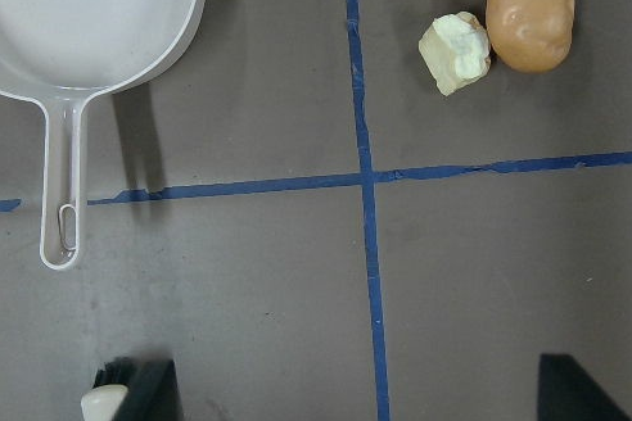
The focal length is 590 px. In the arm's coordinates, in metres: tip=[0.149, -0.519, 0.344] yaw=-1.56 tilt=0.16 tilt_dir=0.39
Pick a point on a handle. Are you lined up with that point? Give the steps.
Handle: at (64, 166)
Where the gripper would land: (349, 247)
Error right in the image ≈ -0.217 m
Error up in the image ≈ 0.070 m
Image right, in the arm's axes = (cos(yaw), sin(yaw)) = (cos(-1.56), sin(-1.56)) = (0.011, -1.000)
Image up, in the arm's axes = (-sin(yaw), cos(yaw)) = (1.000, 0.011)
Move = error right * image right + error up * image up = -0.217 * (0.011, -1.000) + 0.070 * (1.000, 0.011) = (0.068, 0.218) m
Goal = tip + move = (0.149, -0.519) + (0.068, 0.218) = (0.217, -0.301) m
Distance to move = sqrt(0.068^2 + 0.218^2) = 0.228 m
Lined up (within 0.02 m)? 0.228 >= 0.02, so no
